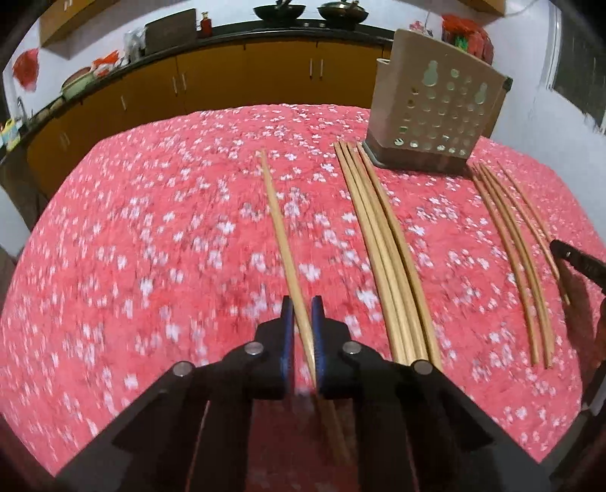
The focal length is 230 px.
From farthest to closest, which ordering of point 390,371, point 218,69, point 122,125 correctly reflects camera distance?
point 122,125 > point 218,69 > point 390,371

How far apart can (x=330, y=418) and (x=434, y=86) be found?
0.823ft

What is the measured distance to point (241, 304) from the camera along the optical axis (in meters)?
0.129

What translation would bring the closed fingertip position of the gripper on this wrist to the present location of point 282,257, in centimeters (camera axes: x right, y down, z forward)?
(-1.2, -2.8, 1.7)

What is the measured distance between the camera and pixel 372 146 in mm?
223

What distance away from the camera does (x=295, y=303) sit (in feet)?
0.420

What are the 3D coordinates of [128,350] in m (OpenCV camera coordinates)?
(-0.107, 0.064, 0.103)

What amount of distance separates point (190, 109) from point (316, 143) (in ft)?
4.094

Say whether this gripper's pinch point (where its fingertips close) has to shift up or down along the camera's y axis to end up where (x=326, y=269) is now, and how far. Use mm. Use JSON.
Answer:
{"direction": "up", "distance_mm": 21}

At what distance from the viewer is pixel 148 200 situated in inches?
7.18

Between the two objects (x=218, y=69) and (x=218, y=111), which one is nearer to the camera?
(x=218, y=111)

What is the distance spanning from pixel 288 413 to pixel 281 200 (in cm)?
14.9

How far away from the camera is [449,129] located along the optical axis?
0.180 metres

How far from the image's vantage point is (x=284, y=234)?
0.161 metres

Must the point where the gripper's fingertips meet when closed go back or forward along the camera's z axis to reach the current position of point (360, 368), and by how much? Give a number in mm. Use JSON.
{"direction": "back", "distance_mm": 62}

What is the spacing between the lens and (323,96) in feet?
3.705

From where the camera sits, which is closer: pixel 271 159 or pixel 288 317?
pixel 288 317

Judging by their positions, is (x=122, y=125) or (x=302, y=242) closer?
(x=302, y=242)

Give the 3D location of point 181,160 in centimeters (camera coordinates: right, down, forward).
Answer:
(-13.3, -9.5, 22.0)

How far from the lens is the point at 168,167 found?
0.214 m

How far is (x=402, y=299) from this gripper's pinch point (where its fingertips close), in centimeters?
6.2

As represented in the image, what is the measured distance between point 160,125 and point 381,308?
0.396 meters

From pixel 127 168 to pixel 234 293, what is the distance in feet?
0.767

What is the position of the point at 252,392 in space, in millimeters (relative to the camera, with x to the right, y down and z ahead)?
(-16, 47, 63)

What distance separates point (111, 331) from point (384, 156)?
27.5cm

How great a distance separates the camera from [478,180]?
227 millimetres

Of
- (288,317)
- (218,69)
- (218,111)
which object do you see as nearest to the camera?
(288,317)
